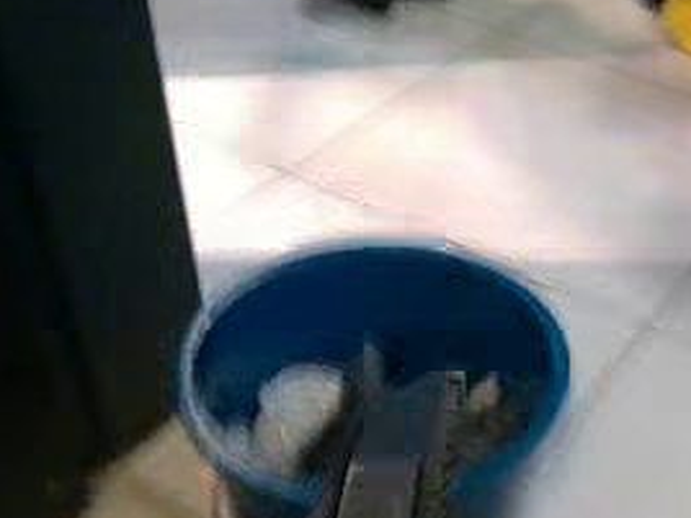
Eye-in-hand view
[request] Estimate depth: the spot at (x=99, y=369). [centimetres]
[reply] 94.4 cm.
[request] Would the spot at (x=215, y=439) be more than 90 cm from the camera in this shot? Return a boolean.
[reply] False
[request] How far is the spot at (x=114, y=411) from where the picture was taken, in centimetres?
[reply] 98.1 cm.
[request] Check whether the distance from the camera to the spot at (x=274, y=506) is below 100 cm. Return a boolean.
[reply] True
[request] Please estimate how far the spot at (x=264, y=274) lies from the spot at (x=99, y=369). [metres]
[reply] 0.203 m.
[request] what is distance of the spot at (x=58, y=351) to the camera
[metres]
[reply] 0.897 m.
